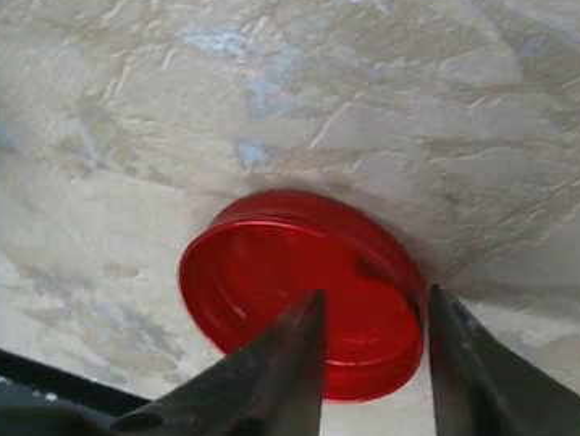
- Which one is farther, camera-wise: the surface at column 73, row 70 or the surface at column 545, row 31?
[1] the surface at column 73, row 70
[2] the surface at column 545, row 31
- [1] the surface at column 73, row 70
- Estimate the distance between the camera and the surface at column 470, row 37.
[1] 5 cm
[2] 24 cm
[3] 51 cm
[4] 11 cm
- [4] 11 cm
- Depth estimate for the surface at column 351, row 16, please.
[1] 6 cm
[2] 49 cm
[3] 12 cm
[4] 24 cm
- [3] 12 cm
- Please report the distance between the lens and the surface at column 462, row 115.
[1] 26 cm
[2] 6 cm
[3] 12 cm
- [3] 12 cm
